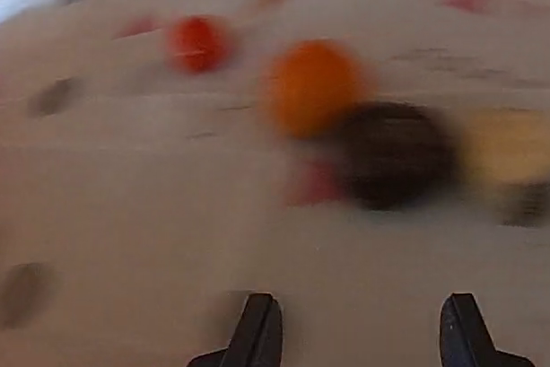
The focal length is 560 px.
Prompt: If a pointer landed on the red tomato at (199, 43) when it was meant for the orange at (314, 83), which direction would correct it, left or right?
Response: right

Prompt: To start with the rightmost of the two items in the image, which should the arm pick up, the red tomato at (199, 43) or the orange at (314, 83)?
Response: the orange

